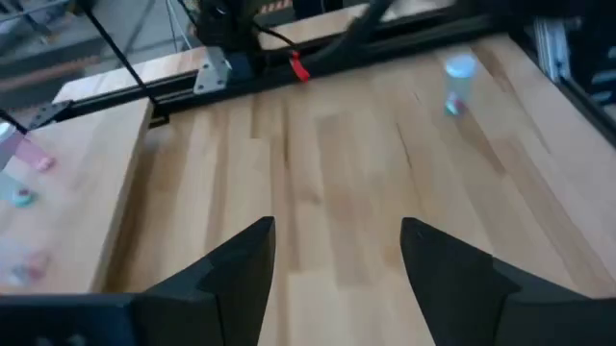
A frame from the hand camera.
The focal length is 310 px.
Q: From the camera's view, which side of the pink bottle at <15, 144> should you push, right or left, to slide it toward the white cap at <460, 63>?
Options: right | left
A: left
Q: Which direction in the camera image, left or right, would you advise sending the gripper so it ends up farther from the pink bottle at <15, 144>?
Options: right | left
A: right
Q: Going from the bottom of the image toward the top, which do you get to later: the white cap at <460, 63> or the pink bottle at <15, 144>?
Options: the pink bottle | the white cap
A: the white cap
